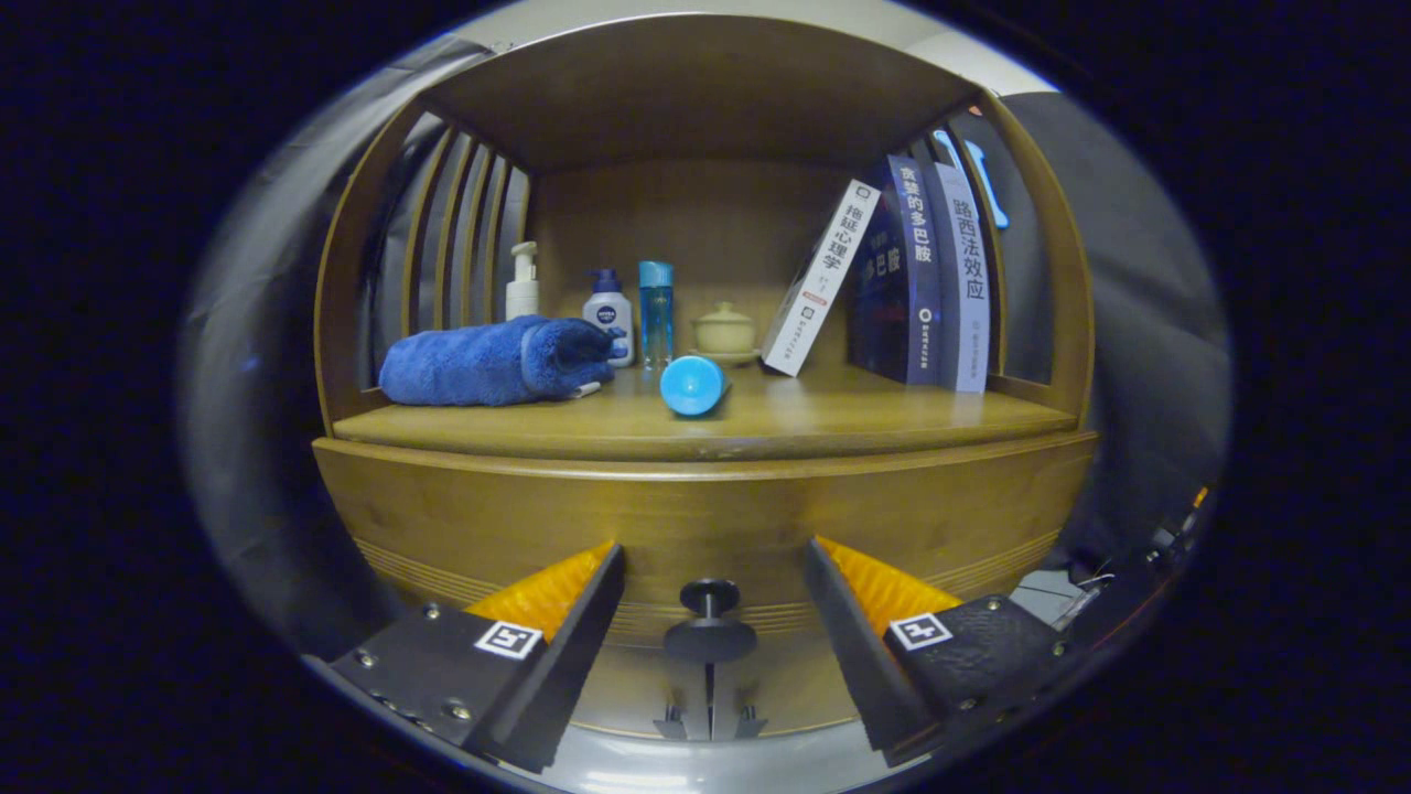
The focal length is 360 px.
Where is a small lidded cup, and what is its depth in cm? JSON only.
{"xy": [723, 329], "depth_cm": 37.8}
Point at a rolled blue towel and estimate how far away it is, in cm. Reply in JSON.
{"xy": [496, 361], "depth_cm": 19.5}
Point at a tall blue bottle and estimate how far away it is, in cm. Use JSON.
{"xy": [656, 312], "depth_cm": 39.1}
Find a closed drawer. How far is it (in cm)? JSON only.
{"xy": [706, 525], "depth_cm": 14.0}
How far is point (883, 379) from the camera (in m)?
0.32
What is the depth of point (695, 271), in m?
0.46
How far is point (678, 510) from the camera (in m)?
0.14
